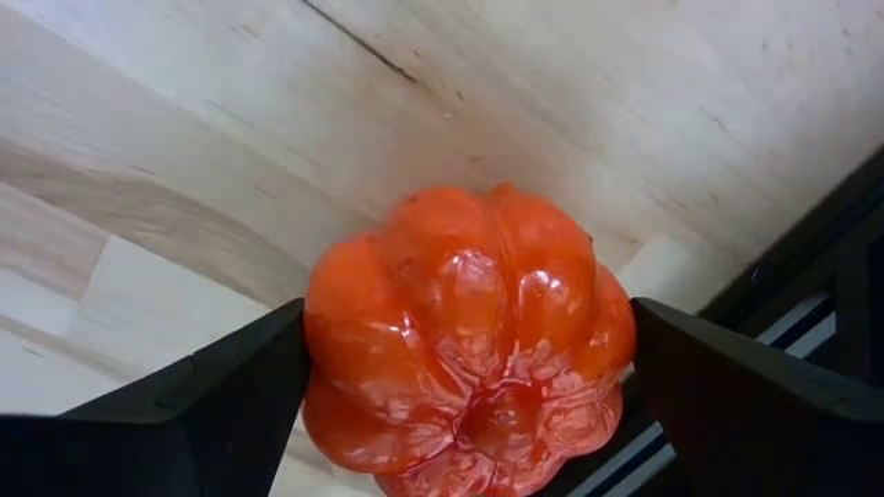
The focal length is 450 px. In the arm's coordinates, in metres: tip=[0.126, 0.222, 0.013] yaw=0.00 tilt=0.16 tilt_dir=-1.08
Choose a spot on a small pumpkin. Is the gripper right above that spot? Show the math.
Small pumpkin: pixel (466, 337)
Spot straight below the gripper: (484, 322)
Offset right in the picture ~ -0.008 m
Offset up in the picture ~ 0.016 m, ignoring height (the point only appears below the landing spot because of the viewpoint)
Picture right, in the arm's axes = (cos(yaw), sin(yaw)) = (cos(0.00), sin(0.00)) = (1.000, 0.000)
Picture up, in the arm's axes = (-sin(yaw), cos(yaw)) = (0.000, 1.000)
Move = offset right * picture right + offset up * picture up = -0.008 * (1.000, 0.000) + 0.016 * (0.000, 1.000) = (-0.008, 0.016) m
New position = tip + move = (0.126, 0.222) + (-0.008, 0.016) = (0.118, 0.238) m
Distance to move = sqrt((-0.008)**2 + 0.016**2) = 0.018 m
Lined up (within 0.02 m)? 0.018 < 0.02, so yes
